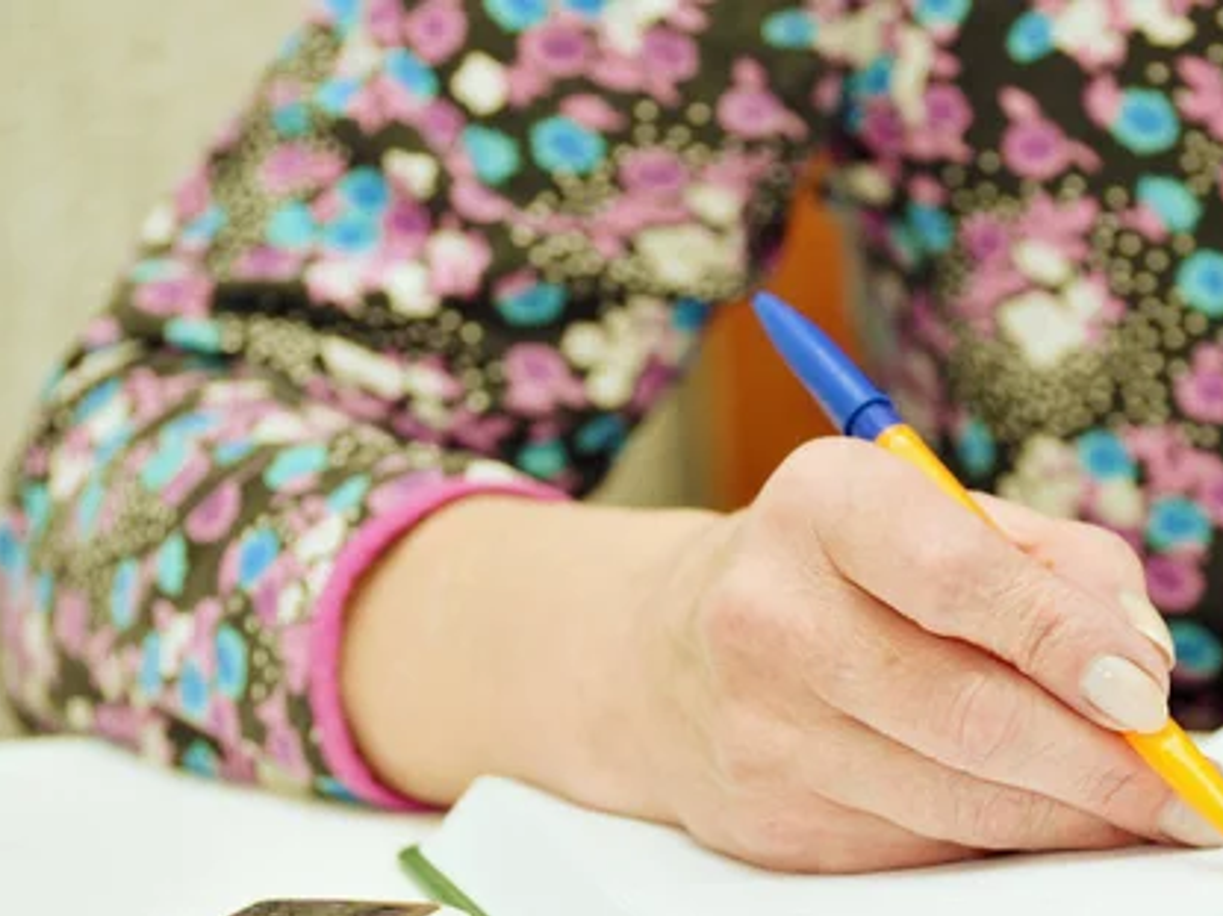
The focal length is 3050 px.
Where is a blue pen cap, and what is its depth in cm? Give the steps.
Pixel: (826, 372)
Edge pixels: (755, 296), (882, 431)
Apparent size = √((882 − 755)² + (431 − 296)²) = 185 px
True size ≈ 3.6 cm
Depth = focal length × true size ÷ apparent size = 3050 × 3.6 ÷ 185 = 59.4 cm
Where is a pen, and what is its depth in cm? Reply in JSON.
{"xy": [909, 446], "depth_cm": 58.2}
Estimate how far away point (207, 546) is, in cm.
70.7
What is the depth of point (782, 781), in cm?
55.5
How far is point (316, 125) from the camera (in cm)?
79.2
